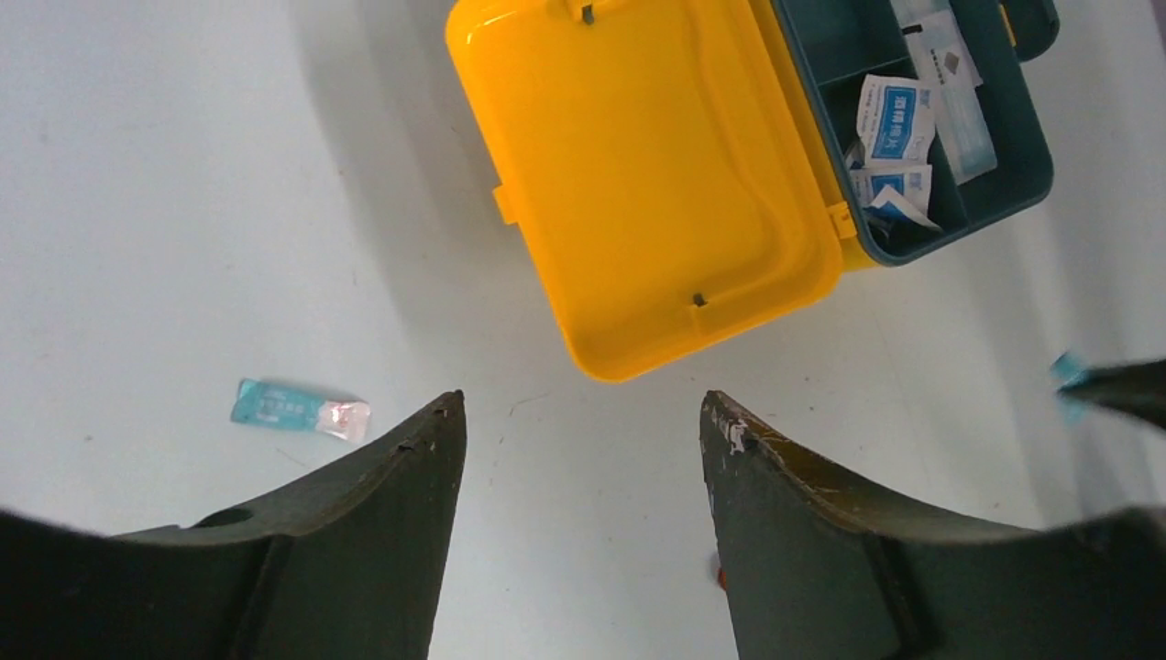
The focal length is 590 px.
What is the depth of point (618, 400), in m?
0.404
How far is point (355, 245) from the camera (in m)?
0.363
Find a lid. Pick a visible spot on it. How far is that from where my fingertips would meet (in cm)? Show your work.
Where the fingertips would meet: pixel (580, 407), depth ~ 14.9 cm
Lid: pixel (662, 195), depth ~ 33.4 cm
Forward = object depth - fingertip depth = 33.4 - 14.9 = 18.5 cm
Right of the fingertips ~ 4.4 cm
Down from the fingertips ~ -9.5 cm
Total distance = sqrt(forward**2 + right**2 + down**2) = sqrt(18.5**2 + 4.4**2 + (-9.5)**2) = 21.3 cm
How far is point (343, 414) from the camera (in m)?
0.349
